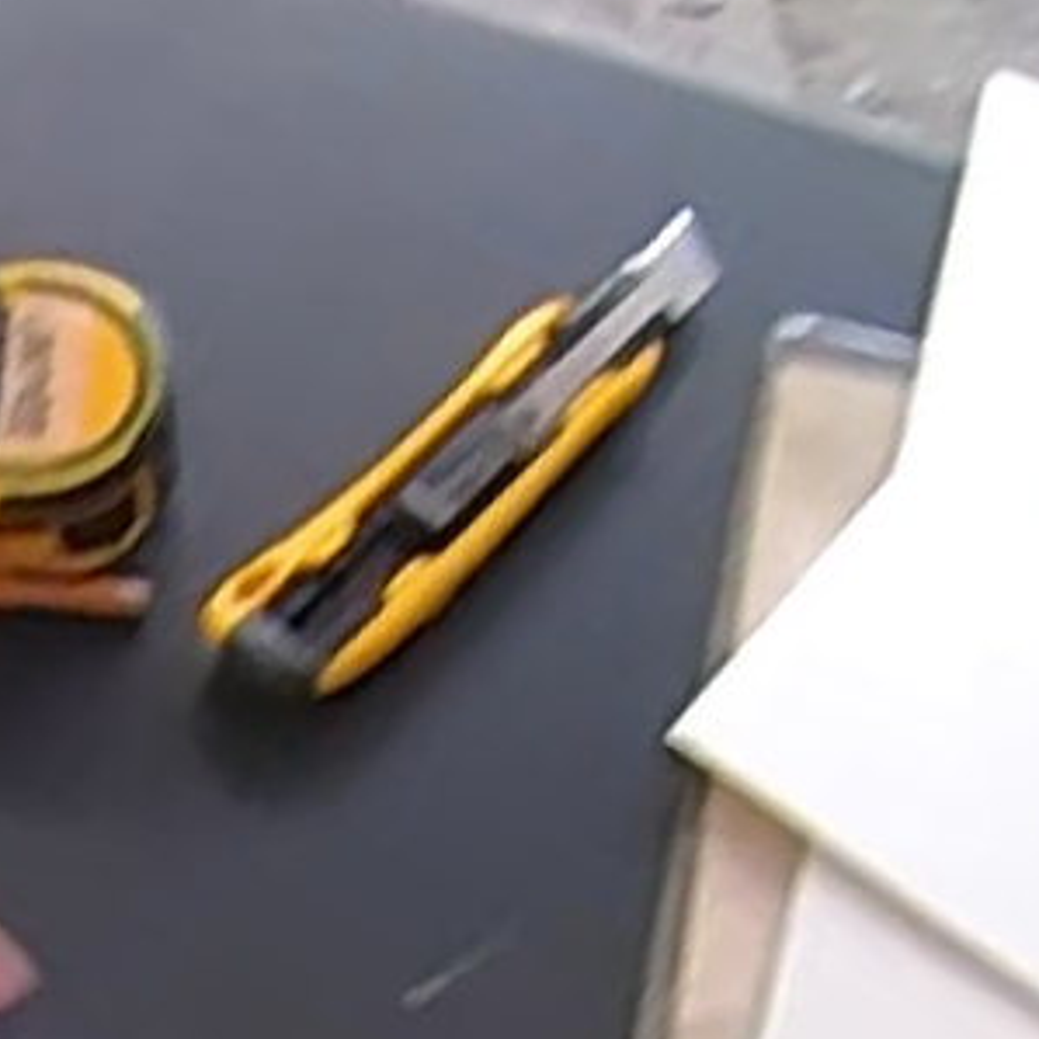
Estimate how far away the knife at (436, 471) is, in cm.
62.3
